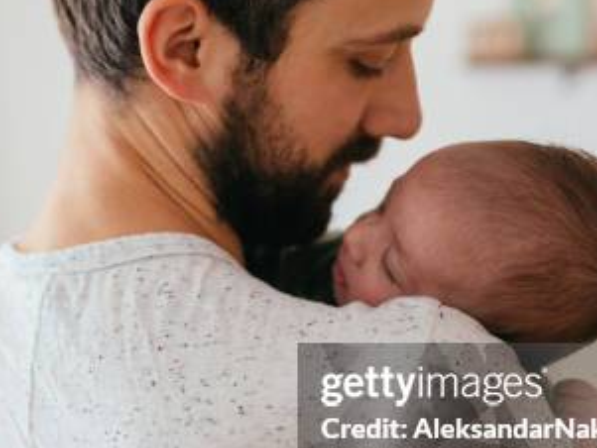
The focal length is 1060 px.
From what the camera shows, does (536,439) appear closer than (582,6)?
Yes

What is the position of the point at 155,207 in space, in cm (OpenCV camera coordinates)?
(-10, -1, 71)

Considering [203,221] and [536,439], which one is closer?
[536,439]

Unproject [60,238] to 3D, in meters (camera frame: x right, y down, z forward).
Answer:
(-0.16, 0.01, 0.69)

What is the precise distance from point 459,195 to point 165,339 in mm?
266

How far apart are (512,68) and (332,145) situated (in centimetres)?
160

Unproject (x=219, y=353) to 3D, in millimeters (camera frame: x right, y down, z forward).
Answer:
(-45, 74, 601)

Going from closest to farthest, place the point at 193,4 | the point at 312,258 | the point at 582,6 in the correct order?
the point at 193,4
the point at 312,258
the point at 582,6

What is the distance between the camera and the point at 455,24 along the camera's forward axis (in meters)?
2.29

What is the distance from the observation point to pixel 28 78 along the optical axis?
2591mm

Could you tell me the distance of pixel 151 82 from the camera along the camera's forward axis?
737 mm

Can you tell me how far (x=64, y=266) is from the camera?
66 cm

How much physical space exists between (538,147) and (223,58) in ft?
0.78

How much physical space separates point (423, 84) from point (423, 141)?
1.56ft

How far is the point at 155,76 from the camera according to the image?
0.70 meters

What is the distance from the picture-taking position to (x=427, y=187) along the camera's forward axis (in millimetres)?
796

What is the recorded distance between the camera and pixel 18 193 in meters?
2.63

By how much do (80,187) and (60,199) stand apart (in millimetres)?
17

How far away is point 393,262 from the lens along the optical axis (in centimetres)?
80

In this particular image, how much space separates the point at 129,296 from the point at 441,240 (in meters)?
0.25

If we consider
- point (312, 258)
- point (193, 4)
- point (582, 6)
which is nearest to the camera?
point (193, 4)

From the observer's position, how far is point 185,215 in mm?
737

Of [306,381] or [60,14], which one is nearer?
[306,381]
